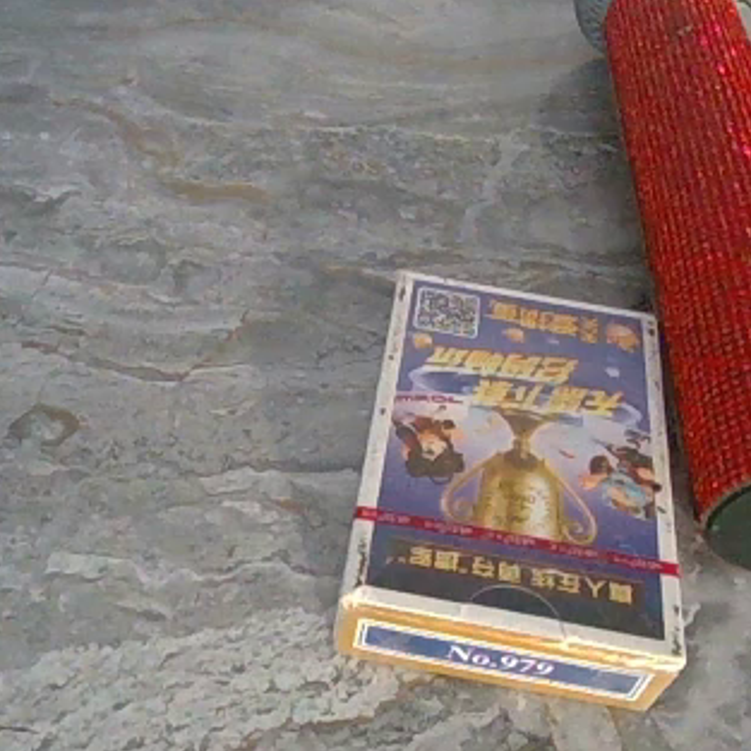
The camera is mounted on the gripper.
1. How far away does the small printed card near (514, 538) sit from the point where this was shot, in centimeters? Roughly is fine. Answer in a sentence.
The camera is separated from the small printed card near (514, 538) by 17cm.
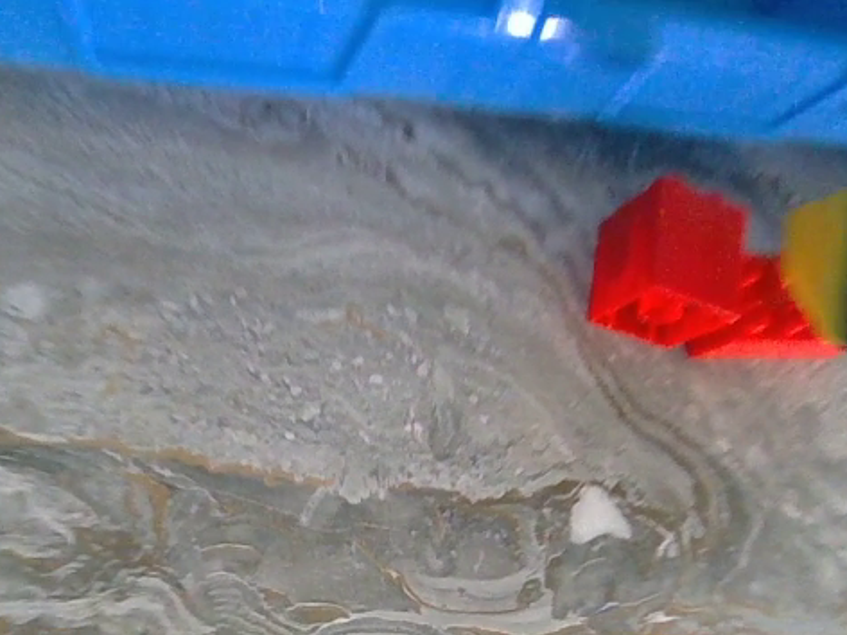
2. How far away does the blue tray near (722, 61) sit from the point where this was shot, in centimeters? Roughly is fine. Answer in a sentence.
The camera is separated from the blue tray near (722, 61) by 20cm.
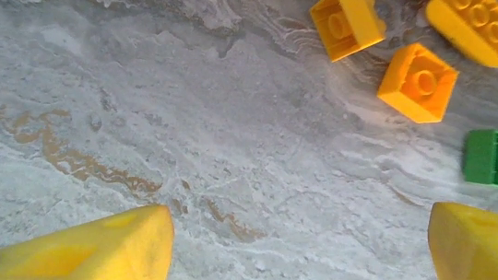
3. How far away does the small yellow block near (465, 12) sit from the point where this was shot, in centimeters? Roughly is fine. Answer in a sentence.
The camera is separated from the small yellow block near (465, 12) by 21cm.
